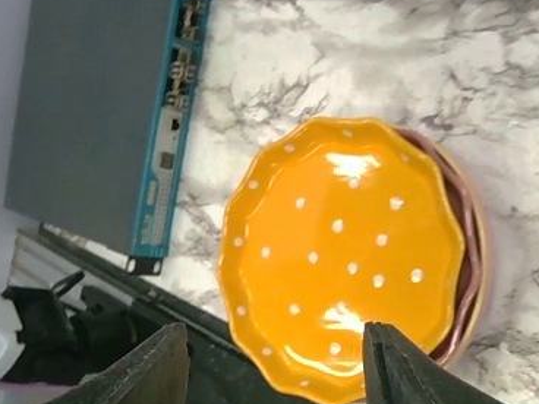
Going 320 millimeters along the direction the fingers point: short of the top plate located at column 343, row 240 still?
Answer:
no
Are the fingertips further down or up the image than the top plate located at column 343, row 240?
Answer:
down
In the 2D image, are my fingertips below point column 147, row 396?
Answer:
no
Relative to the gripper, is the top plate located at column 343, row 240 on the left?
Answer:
no
